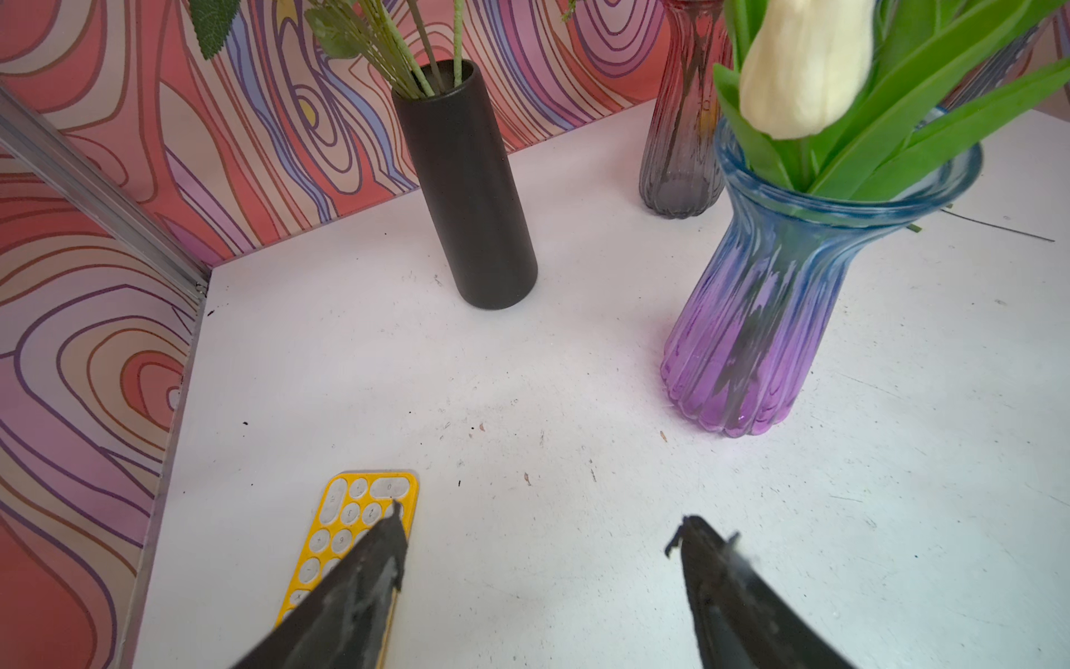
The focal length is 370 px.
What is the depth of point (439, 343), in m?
0.413
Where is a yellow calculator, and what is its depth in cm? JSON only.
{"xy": [358, 495], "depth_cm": 32.5}
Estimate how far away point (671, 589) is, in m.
0.261
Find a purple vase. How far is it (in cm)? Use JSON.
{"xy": [741, 347], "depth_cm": 23.7}
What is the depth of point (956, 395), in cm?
30.4
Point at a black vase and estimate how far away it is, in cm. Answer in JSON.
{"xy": [447, 124], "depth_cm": 28.0}
